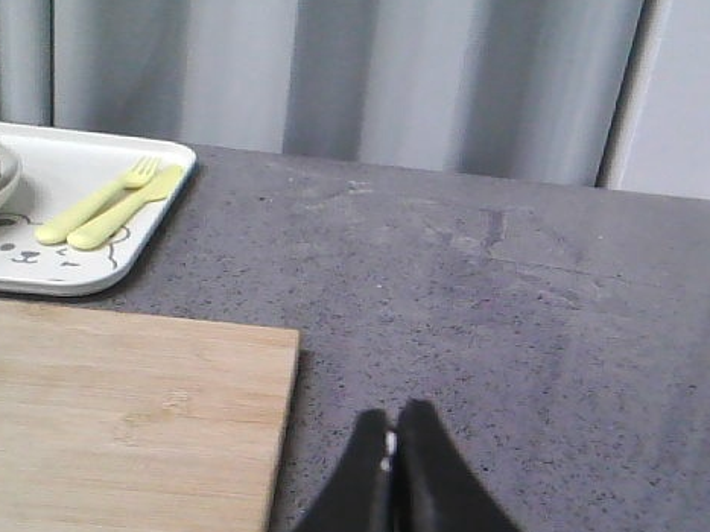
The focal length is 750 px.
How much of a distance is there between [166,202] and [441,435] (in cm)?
50.6

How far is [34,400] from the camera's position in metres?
0.360

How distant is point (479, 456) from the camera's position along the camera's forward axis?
37.6 cm

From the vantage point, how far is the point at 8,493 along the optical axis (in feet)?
1.012

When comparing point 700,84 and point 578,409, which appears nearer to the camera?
point 578,409

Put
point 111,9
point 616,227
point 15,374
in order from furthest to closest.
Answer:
point 111,9
point 616,227
point 15,374

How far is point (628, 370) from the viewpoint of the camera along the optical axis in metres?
0.458

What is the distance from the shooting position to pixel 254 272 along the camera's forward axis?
52.3 cm

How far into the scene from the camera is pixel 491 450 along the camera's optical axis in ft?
1.250

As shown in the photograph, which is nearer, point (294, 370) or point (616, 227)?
point (294, 370)

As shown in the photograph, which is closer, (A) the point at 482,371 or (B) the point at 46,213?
(A) the point at 482,371

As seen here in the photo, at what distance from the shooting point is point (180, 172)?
2.105ft

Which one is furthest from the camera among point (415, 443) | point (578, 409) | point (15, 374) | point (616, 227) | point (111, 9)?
point (111, 9)

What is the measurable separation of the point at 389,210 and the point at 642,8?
0.303 m

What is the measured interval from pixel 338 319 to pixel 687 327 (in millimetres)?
244

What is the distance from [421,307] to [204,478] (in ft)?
0.717

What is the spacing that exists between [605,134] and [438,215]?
0.211 meters

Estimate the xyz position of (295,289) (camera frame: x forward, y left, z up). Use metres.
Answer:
(0.507, 0.040, -0.016)

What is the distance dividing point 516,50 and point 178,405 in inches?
19.40

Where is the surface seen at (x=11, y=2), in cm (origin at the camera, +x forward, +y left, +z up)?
(69.2, 30.8, 23.7)

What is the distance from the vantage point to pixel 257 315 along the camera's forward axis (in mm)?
473

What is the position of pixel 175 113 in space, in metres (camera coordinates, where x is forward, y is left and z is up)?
(0.765, 0.180, 0.154)

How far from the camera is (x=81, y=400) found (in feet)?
1.189
